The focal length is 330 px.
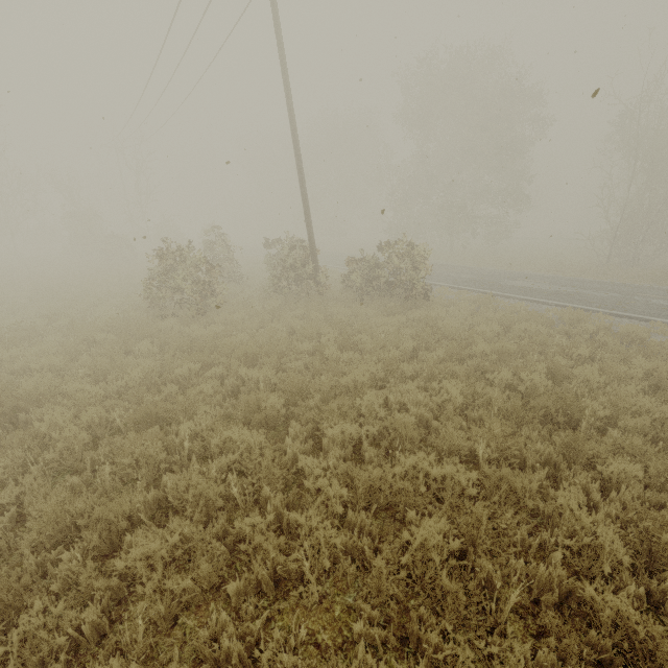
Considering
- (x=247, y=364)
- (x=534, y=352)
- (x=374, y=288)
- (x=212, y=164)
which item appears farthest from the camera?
(x=212, y=164)

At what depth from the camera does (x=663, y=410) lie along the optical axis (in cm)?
569

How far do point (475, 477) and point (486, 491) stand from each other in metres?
0.36

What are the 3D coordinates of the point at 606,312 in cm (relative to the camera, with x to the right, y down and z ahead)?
(998, -78, 1221)

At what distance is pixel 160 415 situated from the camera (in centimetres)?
611

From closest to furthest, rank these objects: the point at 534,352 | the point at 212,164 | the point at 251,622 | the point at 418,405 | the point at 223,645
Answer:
the point at 223,645 < the point at 251,622 < the point at 418,405 < the point at 534,352 < the point at 212,164

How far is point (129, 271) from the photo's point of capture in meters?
22.9

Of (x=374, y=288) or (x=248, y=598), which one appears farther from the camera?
(x=374, y=288)

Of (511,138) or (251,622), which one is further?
(511,138)

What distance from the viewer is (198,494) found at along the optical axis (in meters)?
4.18

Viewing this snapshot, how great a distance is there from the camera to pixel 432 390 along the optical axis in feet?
22.2

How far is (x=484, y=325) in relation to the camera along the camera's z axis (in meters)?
9.90

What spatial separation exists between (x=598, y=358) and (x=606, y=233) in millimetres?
18878

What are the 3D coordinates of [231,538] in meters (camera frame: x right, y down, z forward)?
(-1.20, 2.38, 3.89)

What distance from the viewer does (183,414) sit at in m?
6.18

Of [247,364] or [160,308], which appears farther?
[160,308]

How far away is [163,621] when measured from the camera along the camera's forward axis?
123 inches

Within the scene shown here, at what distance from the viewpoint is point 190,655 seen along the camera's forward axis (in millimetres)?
2984

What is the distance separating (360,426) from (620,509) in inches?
143

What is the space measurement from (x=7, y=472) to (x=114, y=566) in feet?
8.70

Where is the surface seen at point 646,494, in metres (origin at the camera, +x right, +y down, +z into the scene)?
(3.94, 2.02, 4.21)
